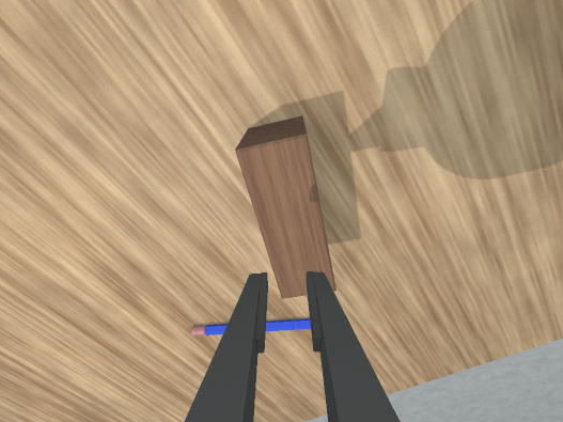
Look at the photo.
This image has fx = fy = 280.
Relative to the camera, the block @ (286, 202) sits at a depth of 5.8 inches.
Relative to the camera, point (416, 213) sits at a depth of 8.2 inches.
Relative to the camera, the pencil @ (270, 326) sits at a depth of 10.2 inches.
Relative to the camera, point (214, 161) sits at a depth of 7.6 inches.
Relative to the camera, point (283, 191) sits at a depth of 5.7 inches.
